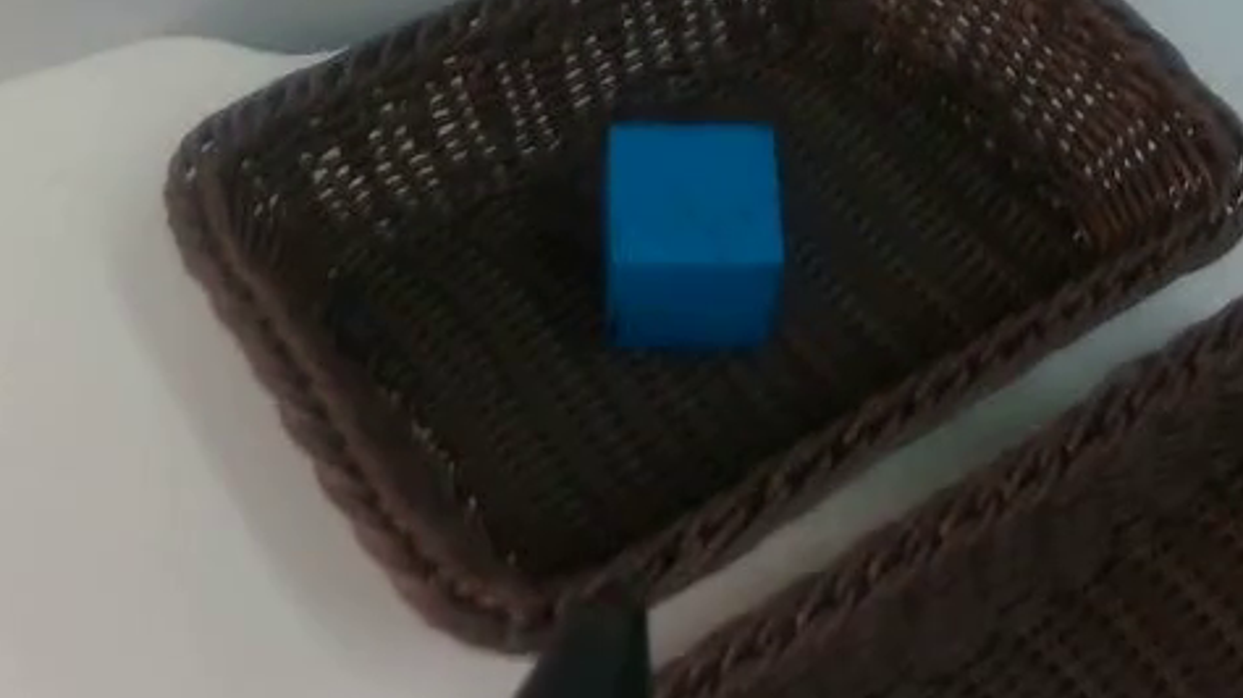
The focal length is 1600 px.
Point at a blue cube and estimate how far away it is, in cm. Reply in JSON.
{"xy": [696, 247], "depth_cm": 45.2}
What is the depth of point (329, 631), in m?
0.457
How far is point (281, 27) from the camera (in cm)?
58.8
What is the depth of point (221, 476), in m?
0.480
